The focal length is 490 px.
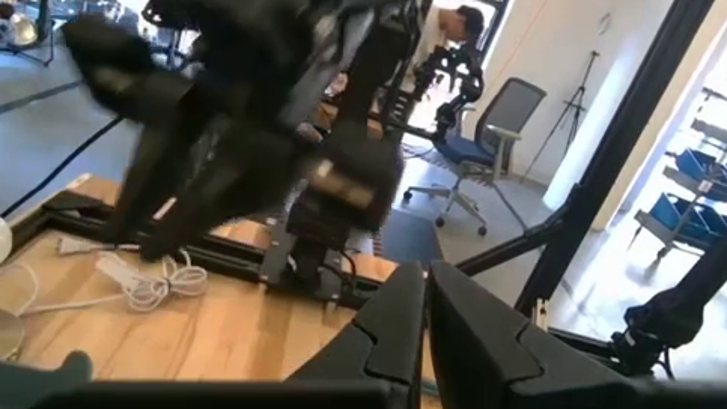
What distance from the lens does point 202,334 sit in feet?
1.974

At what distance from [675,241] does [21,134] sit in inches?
175.23

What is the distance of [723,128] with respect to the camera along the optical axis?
418.7 cm

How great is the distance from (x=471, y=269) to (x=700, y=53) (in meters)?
4.019

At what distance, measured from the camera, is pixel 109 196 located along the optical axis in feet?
2.604

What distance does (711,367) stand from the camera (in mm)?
2786

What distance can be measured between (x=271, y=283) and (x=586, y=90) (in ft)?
13.892

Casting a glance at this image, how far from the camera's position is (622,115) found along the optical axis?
642mm

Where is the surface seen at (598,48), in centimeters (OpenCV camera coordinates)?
(202.2, -134.1, 408.7)

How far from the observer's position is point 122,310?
0.595m

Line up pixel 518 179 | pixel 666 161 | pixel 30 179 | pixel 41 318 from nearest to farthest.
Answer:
1. pixel 41 318
2. pixel 30 179
3. pixel 666 161
4. pixel 518 179

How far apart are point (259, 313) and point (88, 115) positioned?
3039 millimetres

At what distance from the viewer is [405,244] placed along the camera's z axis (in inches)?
115.30

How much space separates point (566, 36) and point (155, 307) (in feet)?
14.087

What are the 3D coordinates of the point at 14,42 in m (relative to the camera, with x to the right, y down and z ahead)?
(-2.512, -1.167, 3.570)

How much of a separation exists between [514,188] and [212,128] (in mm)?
4640

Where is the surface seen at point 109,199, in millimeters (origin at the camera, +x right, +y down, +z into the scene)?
(-401, -9, 783)

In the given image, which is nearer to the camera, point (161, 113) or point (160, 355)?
point (161, 113)

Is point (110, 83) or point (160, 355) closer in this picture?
point (110, 83)

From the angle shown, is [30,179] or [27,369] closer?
[27,369]

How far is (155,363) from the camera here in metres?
0.542

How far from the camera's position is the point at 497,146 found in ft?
10.653

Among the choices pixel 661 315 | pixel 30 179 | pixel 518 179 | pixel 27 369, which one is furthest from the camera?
pixel 518 179
